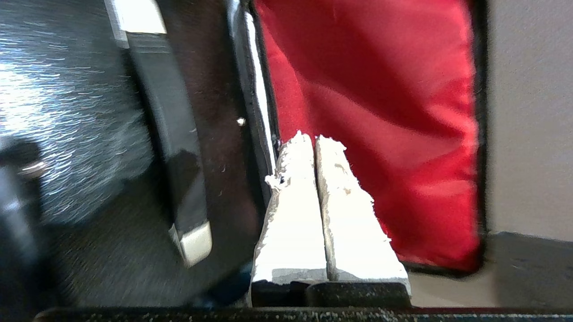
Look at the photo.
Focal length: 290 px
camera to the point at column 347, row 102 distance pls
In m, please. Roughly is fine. Roughly 0.28 meters.
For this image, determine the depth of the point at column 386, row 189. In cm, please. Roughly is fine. It's about 30 centimeters away.
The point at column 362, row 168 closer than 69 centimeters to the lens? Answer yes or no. Yes.
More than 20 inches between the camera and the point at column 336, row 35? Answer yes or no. No.
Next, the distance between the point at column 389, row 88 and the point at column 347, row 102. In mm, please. Straight line: 45 millimeters.
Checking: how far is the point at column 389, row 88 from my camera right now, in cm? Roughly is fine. It's 25 centimeters away.
